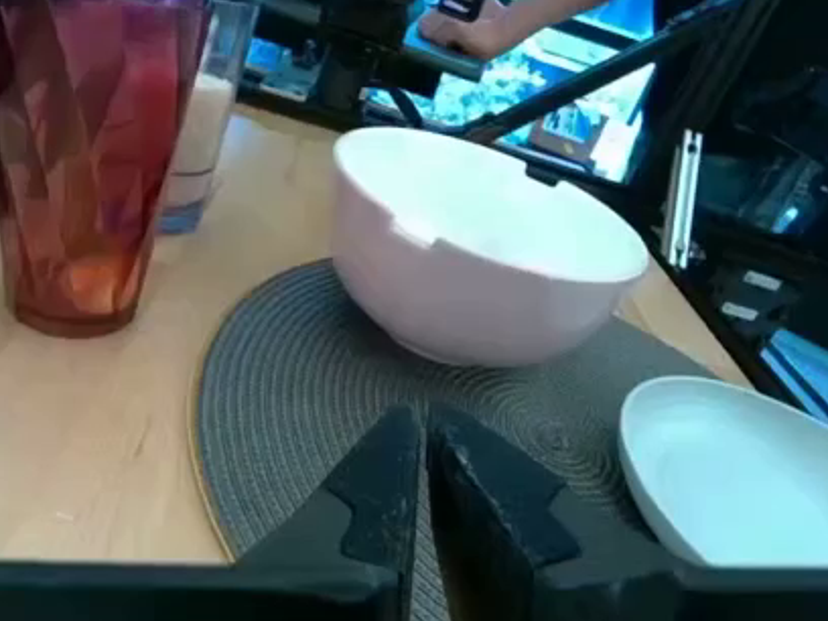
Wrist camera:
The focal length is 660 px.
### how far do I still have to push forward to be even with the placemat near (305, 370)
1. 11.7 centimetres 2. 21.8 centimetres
2

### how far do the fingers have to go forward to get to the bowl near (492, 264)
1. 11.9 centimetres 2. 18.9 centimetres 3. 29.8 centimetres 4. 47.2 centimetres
2

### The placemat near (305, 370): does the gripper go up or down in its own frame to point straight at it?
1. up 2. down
2

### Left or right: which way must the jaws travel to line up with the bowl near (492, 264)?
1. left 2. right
2

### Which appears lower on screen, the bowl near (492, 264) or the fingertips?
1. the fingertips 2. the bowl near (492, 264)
1

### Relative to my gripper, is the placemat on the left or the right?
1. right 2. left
2

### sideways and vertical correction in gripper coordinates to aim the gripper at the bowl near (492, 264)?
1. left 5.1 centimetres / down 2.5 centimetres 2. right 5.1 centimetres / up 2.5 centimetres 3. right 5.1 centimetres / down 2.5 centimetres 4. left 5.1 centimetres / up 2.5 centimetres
3

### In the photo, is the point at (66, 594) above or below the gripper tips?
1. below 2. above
1

